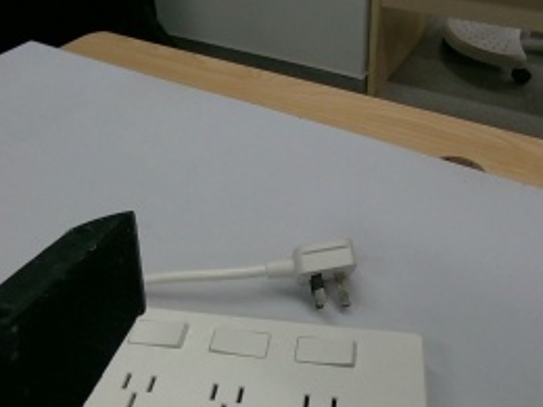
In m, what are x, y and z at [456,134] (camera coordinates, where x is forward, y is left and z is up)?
(0.422, -0.178, 0.066)

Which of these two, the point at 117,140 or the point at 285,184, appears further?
the point at 117,140

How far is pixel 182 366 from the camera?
22.8 centimetres

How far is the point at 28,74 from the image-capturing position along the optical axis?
1.747 feet

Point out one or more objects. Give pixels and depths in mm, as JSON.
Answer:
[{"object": "plug", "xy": [324, 261], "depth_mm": 259}]

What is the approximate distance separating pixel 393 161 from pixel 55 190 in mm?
274

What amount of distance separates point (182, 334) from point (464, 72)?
1761 mm

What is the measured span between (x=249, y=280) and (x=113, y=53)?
0.438 meters

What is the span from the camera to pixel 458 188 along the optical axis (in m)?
0.337

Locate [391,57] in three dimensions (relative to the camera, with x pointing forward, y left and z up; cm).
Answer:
(162.4, -44.1, 53.5)

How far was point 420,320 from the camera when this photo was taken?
26.0 centimetres

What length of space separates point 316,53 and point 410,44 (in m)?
0.485

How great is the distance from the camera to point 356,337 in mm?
230

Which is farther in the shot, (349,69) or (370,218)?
(349,69)

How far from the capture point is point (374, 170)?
36.1 cm

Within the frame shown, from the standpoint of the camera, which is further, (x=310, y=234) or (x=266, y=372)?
(x=310, y=234)

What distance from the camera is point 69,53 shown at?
0.564m

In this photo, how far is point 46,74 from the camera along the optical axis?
1.735ft
